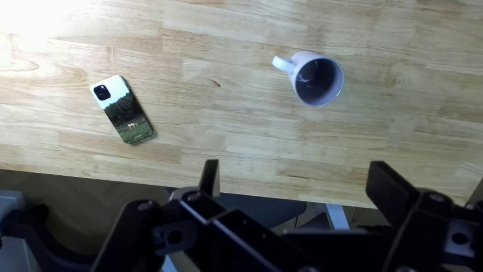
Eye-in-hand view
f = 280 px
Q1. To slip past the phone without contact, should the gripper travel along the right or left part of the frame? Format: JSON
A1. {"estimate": "right"}

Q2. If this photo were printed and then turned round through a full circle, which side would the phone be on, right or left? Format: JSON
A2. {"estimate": "left"}

